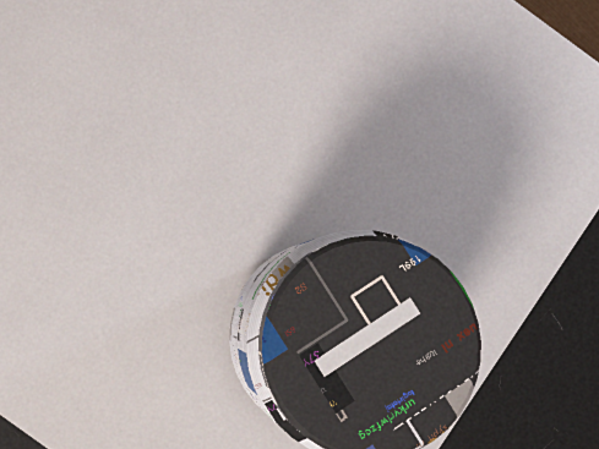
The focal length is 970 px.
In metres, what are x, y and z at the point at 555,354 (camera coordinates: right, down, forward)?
(0.261, 0.133, 1.014)

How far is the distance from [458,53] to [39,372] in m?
0.24

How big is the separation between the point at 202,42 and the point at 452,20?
11.7cm

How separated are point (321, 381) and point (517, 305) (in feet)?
0.49

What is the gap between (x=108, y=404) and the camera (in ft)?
1.38

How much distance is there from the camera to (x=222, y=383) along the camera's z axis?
42.9 centimetres

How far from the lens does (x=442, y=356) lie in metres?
0.34

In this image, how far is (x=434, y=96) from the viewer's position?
45.4cm

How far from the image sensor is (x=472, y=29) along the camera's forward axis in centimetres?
46.0

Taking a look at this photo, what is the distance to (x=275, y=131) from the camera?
17.38 inches

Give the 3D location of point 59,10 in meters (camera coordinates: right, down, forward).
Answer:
(-0.108, -0.096, 0.430)

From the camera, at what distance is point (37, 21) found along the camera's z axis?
16.87 inches

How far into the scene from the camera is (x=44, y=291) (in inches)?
16.54

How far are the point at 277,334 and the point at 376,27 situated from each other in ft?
0.59
